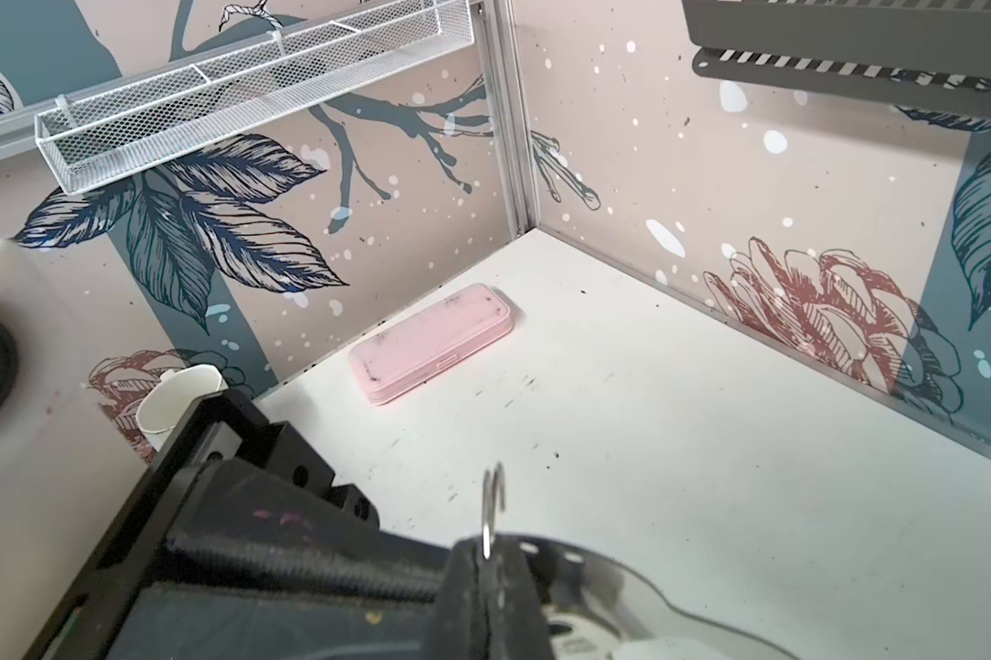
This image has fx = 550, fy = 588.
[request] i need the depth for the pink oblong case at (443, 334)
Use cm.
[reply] 68.8 centimeters
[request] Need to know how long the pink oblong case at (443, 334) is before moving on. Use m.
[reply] 0.204 meters
